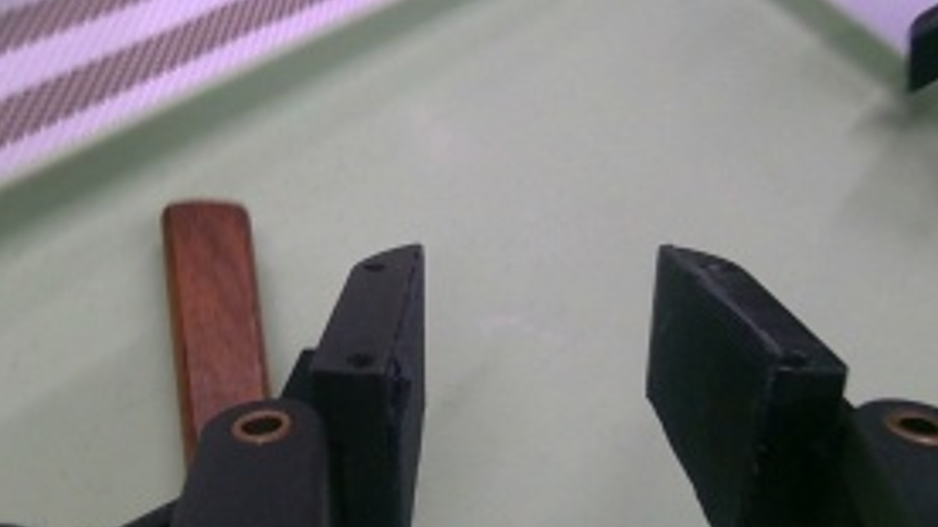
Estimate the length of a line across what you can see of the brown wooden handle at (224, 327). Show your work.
Real size ≈ 1.5 cm
Edge pixels: (171, 332), (259, 324)
Apparent size = √((259 − 171)² + (332 − 324)²) = 88 px
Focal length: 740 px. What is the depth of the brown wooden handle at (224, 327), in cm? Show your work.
Distance = focal length × real size ÷ apparent size = 740 × 1.5 ÷ 88 = 12.6 cm
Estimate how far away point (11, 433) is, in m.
0.120
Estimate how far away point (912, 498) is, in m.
0.060
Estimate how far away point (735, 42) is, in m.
0.261
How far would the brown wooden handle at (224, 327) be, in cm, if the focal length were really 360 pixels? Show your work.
Distance = focal length × real size ÷ apparent size = 360 × 1.5 ÷ 88 = 6.1 cm
